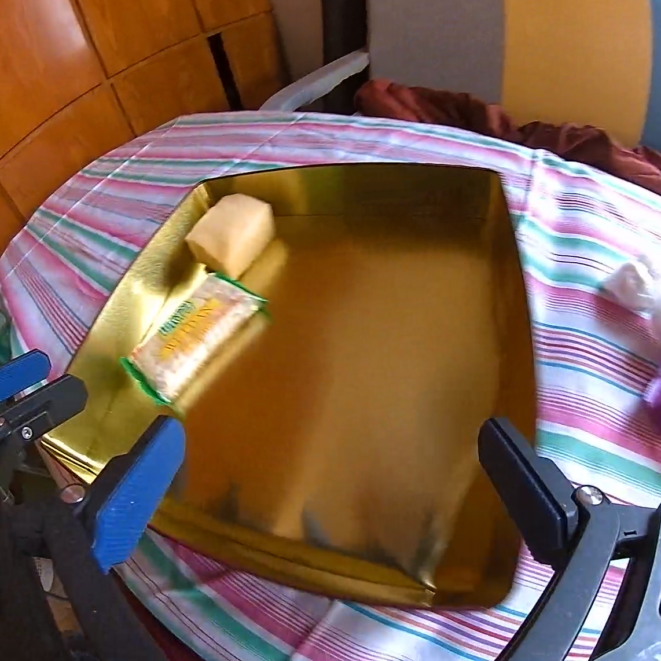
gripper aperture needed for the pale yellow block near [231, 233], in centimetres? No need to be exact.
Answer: 7cm
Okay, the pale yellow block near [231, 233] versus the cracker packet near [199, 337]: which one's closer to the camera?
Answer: the cracker packet
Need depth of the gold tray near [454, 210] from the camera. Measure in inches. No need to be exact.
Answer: 11in
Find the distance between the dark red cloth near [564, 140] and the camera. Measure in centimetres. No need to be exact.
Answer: 33cm
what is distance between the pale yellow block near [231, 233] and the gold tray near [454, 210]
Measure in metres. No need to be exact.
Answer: 0.18m
